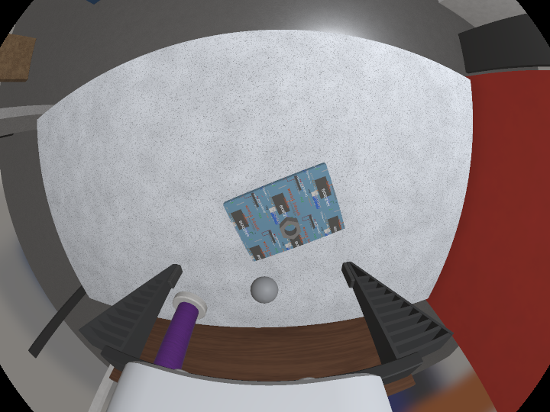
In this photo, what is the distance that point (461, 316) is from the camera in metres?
0.30

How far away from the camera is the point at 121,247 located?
374 mm

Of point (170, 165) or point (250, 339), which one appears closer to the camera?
point (170, 165)

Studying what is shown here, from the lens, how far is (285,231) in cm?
33.4

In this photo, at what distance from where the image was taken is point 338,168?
323 mm

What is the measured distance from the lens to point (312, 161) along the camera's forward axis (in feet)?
1.04

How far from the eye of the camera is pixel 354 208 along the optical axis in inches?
13.74

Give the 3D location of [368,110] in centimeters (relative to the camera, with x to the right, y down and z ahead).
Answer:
(16.2, -16.6, 28.7)

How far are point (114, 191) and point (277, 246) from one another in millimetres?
365

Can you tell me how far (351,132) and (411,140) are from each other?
13.3 centimetres

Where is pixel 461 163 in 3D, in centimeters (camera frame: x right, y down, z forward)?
(44.9, -10.2, 31.6)

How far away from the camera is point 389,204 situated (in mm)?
347

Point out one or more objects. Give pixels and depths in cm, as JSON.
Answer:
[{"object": "book", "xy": [282, 202], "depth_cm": 32.7}, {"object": "nut", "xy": [291, 233], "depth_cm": 33.7}, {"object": "ball", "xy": [264, 289], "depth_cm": 35.0}]

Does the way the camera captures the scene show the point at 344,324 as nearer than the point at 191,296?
No

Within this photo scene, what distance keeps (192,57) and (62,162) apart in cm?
44.3

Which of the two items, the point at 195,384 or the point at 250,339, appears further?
the point at 250,339

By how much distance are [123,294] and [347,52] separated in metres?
0.81

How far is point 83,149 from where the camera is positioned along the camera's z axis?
289mm
